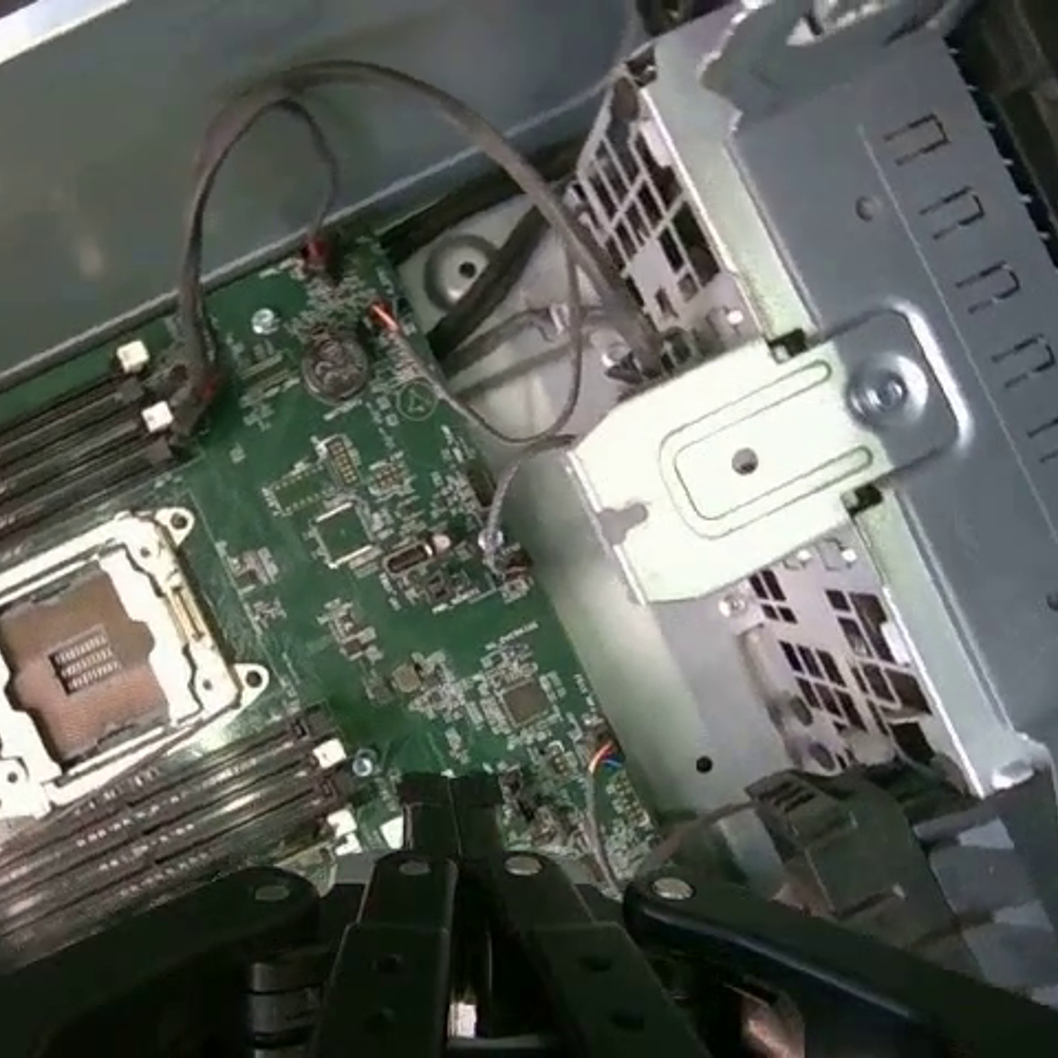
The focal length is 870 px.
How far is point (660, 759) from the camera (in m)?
0.29
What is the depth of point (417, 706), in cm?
28.1
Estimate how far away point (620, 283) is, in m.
0.20
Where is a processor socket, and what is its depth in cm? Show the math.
Location: (84, 660)
Endpoints: (36, 559), (134, 763)
Size in the image = √((134 - 36)² + (763 - 559)²) = 226 px
True size ≈ 7.3 cm
Depth = focal length · true size / size in the image = 870 · 7.3 / 226 = 28.1 cm
